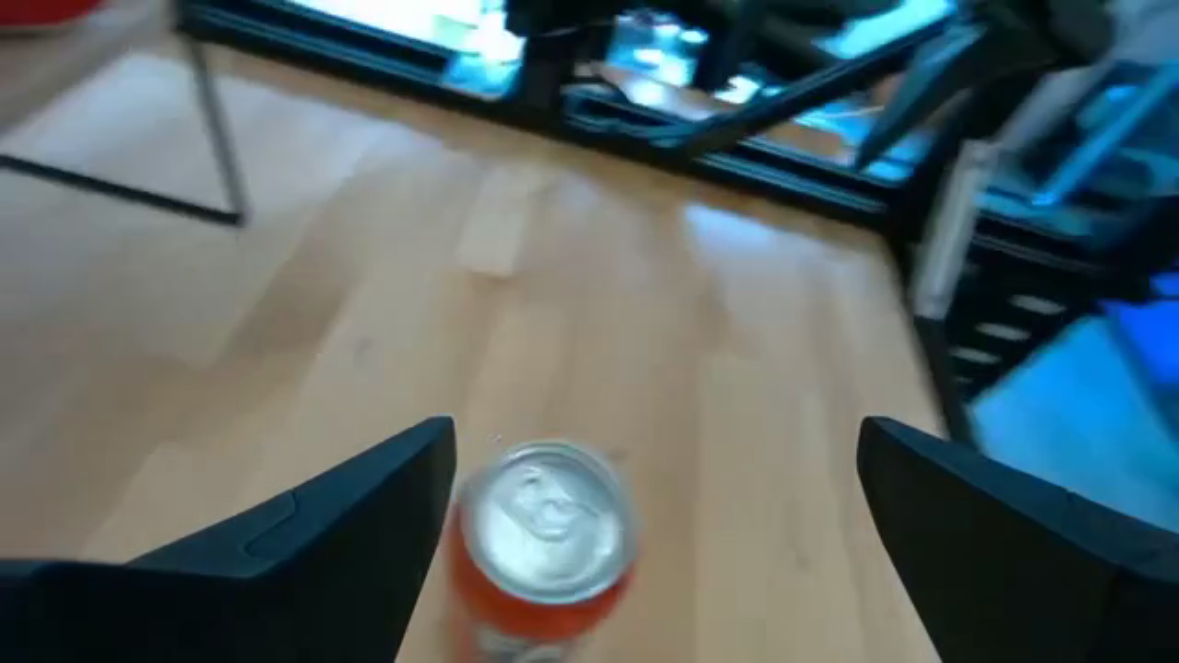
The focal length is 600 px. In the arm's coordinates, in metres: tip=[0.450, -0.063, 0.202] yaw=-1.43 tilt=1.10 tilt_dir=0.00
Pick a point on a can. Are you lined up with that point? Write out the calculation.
Can: pixel (542, 544)
Spot straight below the gripper: (546, 608)
Gap right in the picture: about -0.003 m
Gap up in the picture: about 0.019 m
Picture right, in the arm's axes = (cos(yaw), sin(yaw)) = (cos(-1.43), sin(-1.43)) = (0.140, -0.990)
Picture up, in the arm's axes = (-sin(yaw), cos(yaw)) = (0.990, 0.140)
Move = gap right * picture right + gap up * picture up = -0.003 * (0.140, -0.990) + 0.019 * (0.990, 0.140) = (0.018, 0.006) m
Target = tip + move = (0.450, -0.063) + (0.018, 0.006) = (0.468, -0.057) m
Length of the move = sqrt(0.018^2 + 0.006^2) = 0.019 m
Lined up (within 0.02 m)? 0.019 < 0.02, so yes
